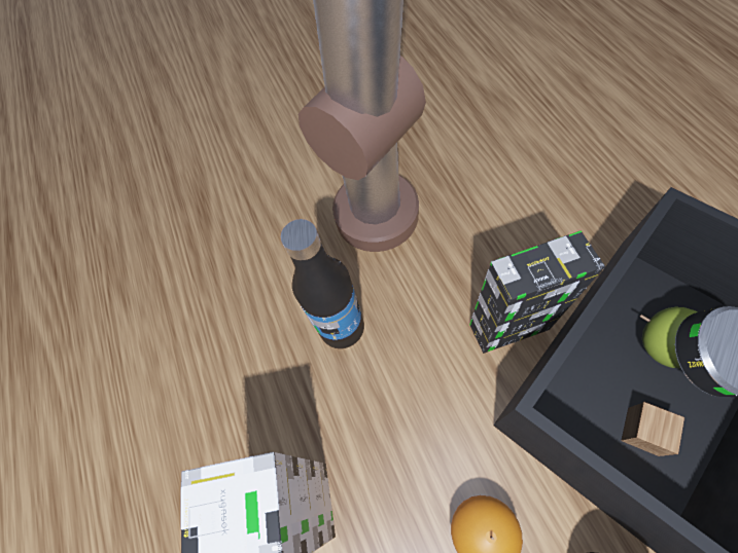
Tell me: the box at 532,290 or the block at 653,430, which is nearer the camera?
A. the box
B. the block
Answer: A. the box
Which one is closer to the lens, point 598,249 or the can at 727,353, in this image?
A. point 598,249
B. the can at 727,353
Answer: B. the can at 727,353
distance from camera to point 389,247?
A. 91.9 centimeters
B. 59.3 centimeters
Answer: B. 59.3 centimeters
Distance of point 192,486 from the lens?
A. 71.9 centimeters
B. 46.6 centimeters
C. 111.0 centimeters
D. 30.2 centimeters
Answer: D. 30.2 centimeters
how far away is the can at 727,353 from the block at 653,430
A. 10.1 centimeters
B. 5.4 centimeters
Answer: A. 10.1 centimeters
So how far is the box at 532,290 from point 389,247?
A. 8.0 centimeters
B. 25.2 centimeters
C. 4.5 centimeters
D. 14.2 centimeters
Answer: B. 25.2 centimeters
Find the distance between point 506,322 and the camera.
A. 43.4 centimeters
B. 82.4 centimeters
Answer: A. 43.4 centimeters
